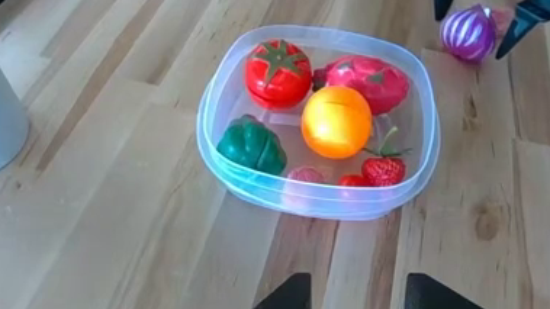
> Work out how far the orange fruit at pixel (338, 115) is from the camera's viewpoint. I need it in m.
Depth: 0.329 m.
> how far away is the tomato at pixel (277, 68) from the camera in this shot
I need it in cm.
Somewhere near 35.2 cm.
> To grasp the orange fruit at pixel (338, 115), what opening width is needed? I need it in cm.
Around 4.9 cm across.
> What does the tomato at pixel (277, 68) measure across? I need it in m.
0.051 m
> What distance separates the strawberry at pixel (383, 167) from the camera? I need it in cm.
32.6 cm.
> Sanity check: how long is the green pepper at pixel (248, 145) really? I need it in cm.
4.5 cm or so.
